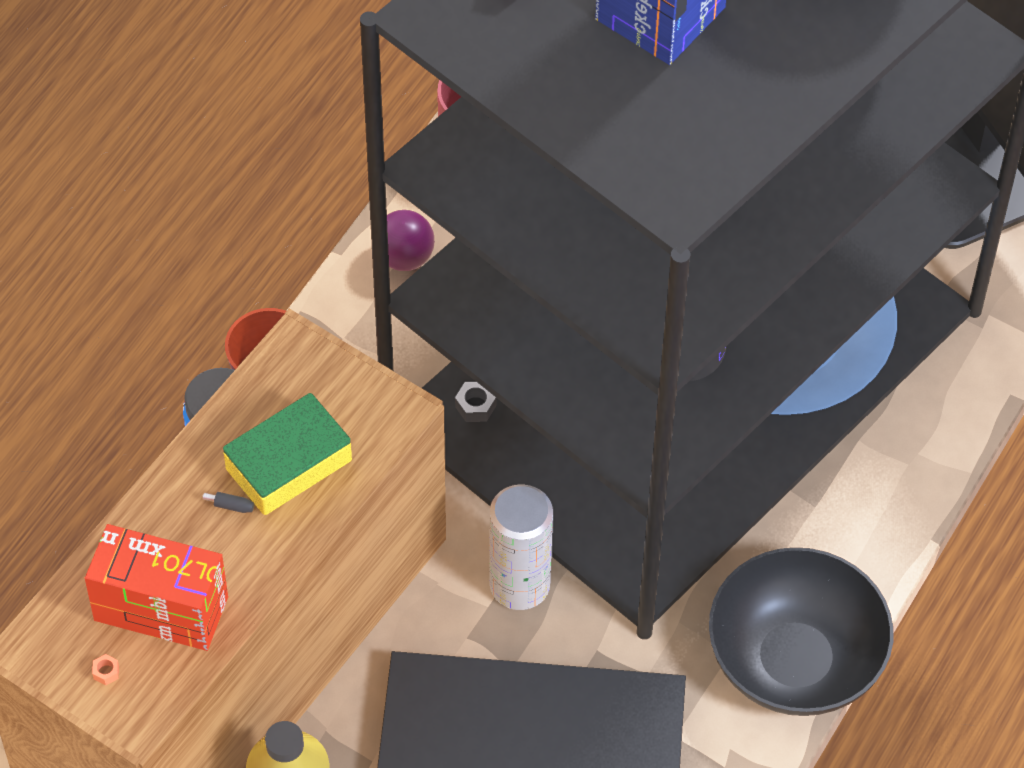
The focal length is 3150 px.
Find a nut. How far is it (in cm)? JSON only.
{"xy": [474, 411], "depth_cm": 281.8}
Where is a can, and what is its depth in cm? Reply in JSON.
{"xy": [520, 546], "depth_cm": 264.1}
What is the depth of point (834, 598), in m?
2.73
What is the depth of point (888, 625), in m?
2.68
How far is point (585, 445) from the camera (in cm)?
259.8
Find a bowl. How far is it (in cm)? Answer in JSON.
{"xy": [800, 631], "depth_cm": 272.9}
